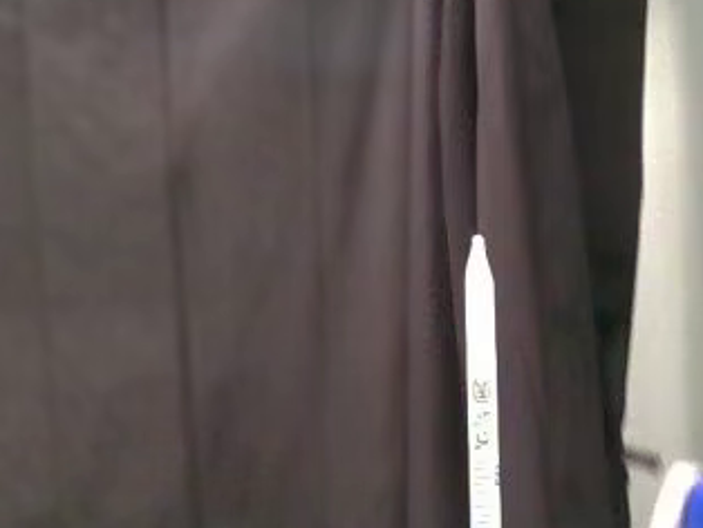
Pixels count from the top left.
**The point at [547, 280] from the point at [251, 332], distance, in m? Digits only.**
0.444

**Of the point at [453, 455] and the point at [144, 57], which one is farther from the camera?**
point at [144, 57]

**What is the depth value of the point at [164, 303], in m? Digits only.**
1.195

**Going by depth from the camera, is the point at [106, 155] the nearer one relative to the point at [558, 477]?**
no

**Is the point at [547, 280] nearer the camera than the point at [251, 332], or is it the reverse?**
point at [547, 280]

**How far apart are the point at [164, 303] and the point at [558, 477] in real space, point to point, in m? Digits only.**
0.580

